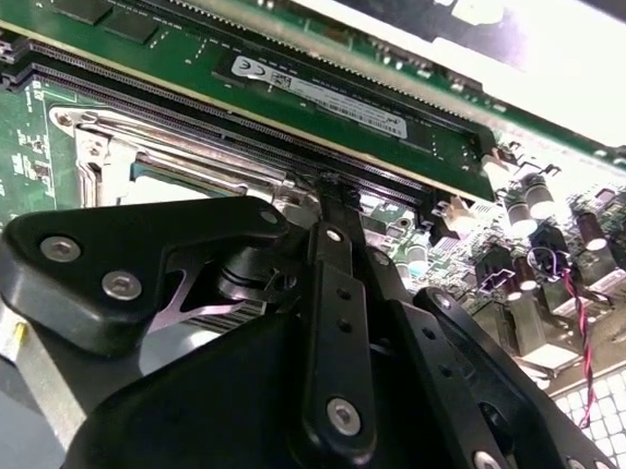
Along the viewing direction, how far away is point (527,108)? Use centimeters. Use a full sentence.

The estimated depth of point (527,108) from the camera is 5.0cm.

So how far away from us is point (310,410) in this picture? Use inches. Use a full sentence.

Looking through the camera, point (310,410) is about 2.4in away.

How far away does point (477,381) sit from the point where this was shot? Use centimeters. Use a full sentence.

Point (477,381) lies at roughly 10.2cm from the camera.

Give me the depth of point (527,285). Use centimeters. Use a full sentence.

From the viewpoint of this photo, point (527,285) is 16.7cm away.

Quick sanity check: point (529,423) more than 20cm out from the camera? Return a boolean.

False

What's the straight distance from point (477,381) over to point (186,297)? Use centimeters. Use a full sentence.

Going straight from point (477,381) to point (186,297) covers 7.0cm.

